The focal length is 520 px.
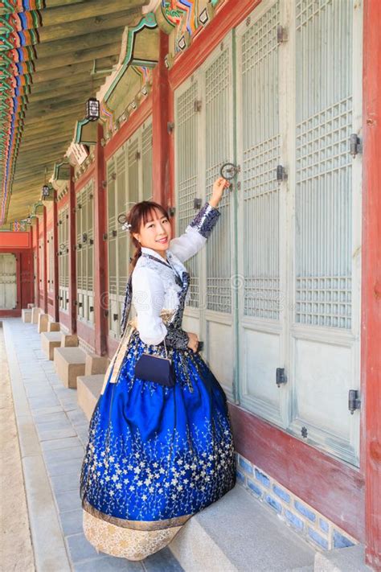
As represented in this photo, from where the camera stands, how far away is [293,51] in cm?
228

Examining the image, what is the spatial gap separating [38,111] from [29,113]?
10cm

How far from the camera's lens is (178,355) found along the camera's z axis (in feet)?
8.45

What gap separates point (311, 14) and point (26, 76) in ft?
10.9

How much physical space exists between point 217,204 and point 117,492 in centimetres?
162

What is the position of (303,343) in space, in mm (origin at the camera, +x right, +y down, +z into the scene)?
(490, 251, 2268)

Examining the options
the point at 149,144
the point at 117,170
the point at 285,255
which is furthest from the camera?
the point at 117,170

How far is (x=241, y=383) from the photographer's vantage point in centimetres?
288

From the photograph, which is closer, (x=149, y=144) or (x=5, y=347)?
(x=149, y=144)

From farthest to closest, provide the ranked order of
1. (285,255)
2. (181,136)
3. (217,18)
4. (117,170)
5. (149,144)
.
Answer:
1. (117,170)
2. (149,144)
3. (181,136)
4. (217,18)
5. (285,255)

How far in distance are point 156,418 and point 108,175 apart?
14.1 ft

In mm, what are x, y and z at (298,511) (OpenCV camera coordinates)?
(467, 973, 2260)

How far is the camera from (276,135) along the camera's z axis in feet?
8.01

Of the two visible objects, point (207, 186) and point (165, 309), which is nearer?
point (165, 309)

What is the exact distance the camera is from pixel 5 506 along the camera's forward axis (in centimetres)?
345

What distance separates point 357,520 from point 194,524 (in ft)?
2.57

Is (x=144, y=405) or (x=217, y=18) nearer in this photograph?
(x=144, y=405)

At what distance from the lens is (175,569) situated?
2.54 m

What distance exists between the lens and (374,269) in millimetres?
1638

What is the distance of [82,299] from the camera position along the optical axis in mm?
8242

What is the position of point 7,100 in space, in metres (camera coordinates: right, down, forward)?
(-1.78, -1.81, 5.10)

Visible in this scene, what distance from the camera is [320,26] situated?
2092 mm

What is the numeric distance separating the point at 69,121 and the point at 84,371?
125 inches
